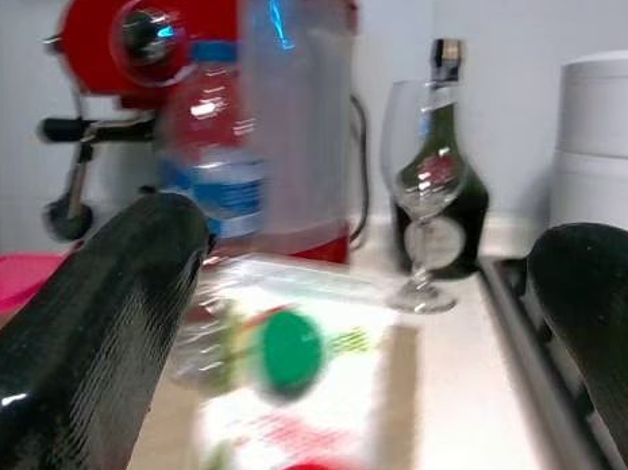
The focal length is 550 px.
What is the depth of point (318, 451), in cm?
20.6
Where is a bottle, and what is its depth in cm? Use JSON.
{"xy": [212, 165], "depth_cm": 32.0}
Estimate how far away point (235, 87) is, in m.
0.348
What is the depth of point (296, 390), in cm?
21.1
